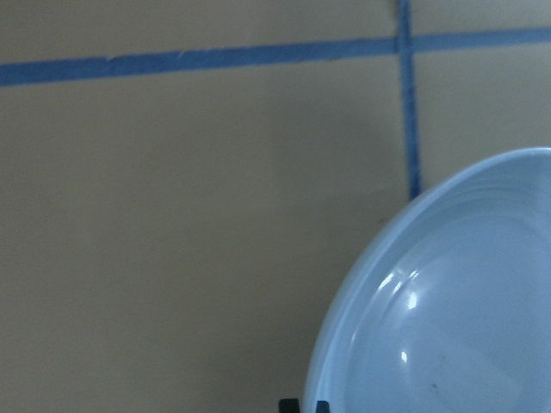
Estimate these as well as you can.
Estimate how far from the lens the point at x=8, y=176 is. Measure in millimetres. I'd say 184 millimetres.
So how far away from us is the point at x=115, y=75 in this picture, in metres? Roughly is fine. Approximately 0.19 metres.
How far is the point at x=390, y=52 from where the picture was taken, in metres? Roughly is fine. Approximately 0.24 metres.
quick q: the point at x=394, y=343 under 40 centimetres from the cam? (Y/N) Y.
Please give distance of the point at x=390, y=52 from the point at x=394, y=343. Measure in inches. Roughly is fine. About 6 inches apart.
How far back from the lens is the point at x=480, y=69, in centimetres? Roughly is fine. Its depth is about 26 centimetres.
